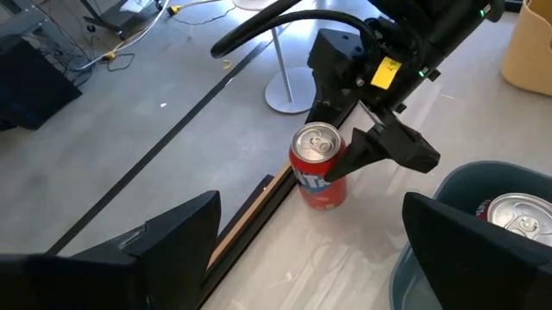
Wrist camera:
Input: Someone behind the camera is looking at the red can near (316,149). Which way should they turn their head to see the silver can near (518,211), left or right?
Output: Right.
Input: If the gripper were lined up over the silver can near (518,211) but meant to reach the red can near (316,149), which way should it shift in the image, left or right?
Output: Left.
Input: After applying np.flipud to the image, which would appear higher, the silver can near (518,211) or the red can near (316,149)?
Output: The silver can.
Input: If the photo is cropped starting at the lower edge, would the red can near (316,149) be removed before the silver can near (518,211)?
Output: No.
